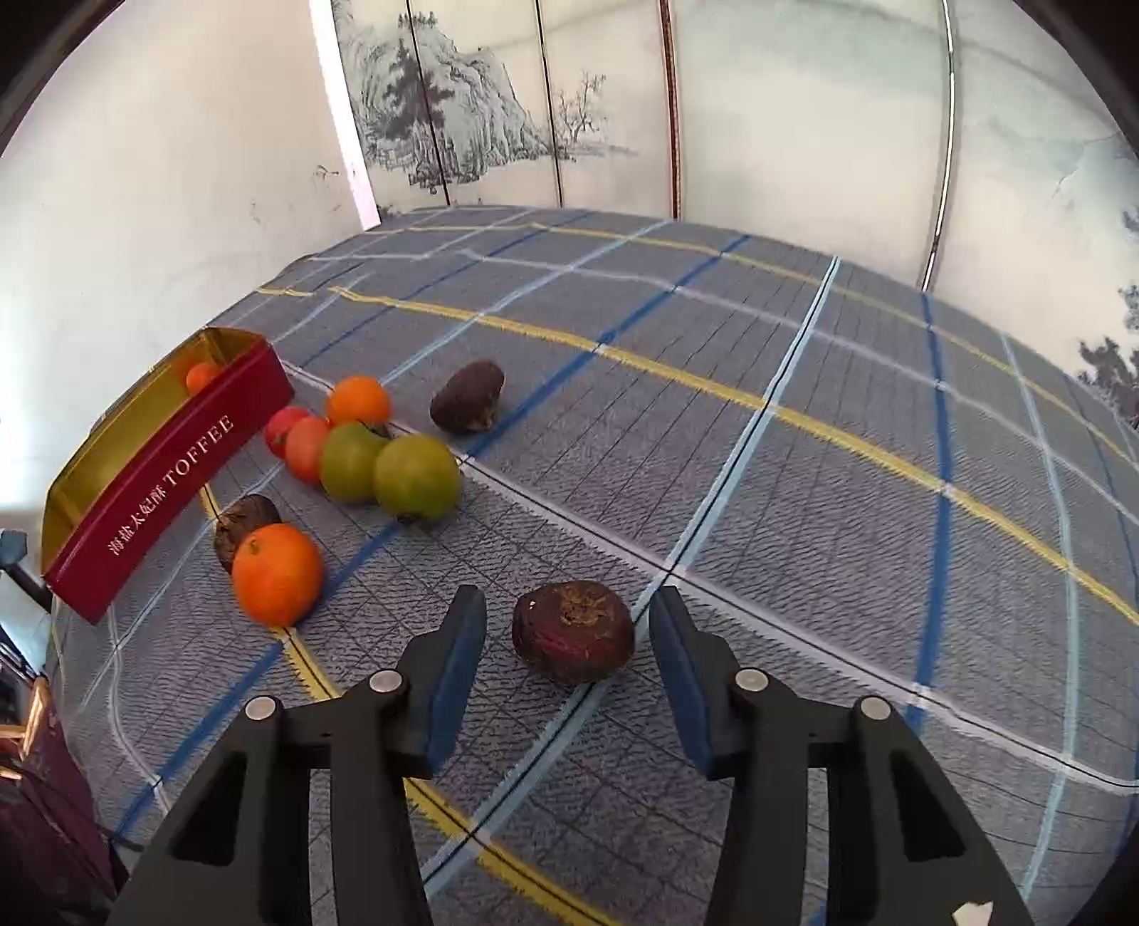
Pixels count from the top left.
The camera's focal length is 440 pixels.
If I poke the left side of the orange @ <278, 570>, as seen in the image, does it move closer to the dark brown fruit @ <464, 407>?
yes

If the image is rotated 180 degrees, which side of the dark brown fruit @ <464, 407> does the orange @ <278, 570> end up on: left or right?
right

